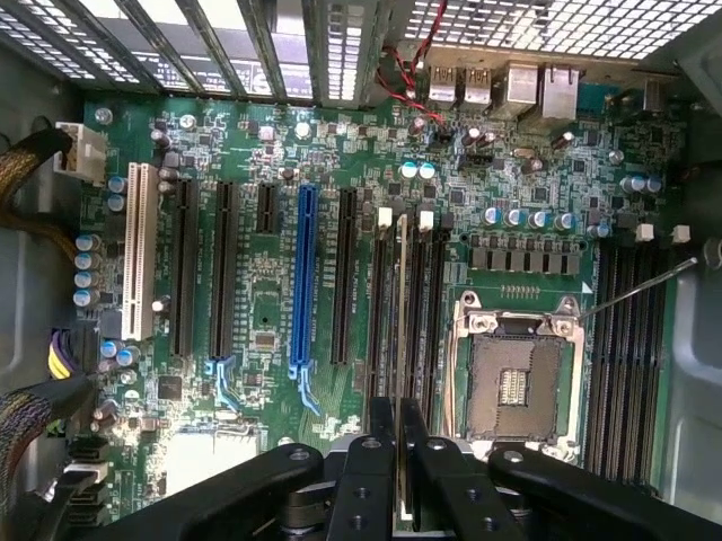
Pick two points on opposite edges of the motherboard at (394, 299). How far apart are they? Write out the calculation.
True span ≈ 27.3 cm
Edges: (78, 307), (596, 295)
Span in the image = √((596 − 78)² + (307 − 295)²) = 518 px
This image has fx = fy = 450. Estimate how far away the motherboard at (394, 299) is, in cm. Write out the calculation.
Distance = focal length × true span ÷ span in the image = 450 × 27.3 ÷ 518 = 23.7 cm
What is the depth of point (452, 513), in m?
0.078
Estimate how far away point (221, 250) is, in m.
0.221
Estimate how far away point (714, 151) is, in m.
0.226
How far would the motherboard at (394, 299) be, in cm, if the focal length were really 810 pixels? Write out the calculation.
Distance = focal length × true span ÷ span in the image = 810 × 27.3 ÷ 518 = 42.7 cm
